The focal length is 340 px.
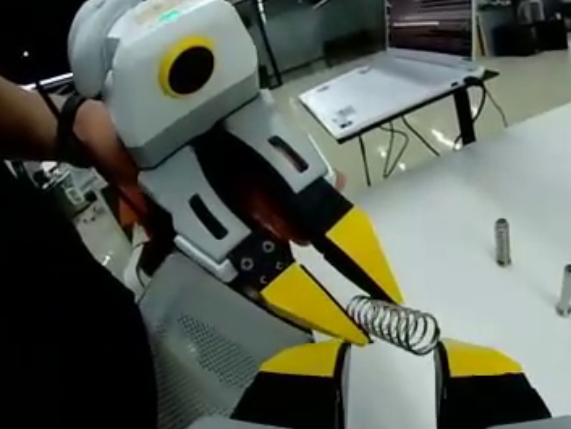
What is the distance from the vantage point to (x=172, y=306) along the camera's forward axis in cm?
25.3

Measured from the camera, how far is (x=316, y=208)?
0.154 metres

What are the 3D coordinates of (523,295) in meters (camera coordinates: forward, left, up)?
(0.266, -0.223, -0.084)

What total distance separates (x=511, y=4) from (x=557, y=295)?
5.316m

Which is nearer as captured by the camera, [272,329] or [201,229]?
[201,229]

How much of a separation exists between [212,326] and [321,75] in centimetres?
558.2

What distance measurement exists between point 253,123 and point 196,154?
33 millimetres

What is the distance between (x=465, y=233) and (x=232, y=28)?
1.185 ft

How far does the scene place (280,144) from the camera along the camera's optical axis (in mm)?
170

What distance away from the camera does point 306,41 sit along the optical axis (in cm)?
543.5

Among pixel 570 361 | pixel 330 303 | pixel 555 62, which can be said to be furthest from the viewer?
pixel 555 62

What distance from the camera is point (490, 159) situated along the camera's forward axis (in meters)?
0.486

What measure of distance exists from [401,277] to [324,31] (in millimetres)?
5906

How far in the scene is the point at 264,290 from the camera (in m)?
0.140

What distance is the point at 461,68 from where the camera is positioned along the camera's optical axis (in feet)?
1.483

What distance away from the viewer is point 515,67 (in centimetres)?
330.2

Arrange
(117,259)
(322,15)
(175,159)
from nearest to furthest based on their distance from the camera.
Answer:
(175,159) < (117,259) < (322,15)

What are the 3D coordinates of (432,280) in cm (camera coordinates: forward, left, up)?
(34.3, -15.6, -7.4)

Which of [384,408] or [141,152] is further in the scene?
[384,408]

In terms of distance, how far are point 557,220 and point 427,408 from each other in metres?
0.274

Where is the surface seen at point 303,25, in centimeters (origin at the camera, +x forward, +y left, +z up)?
(530.6, -13.8, 324.0)

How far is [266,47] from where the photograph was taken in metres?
5.549

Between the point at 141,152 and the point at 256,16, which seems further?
the point at 256,16
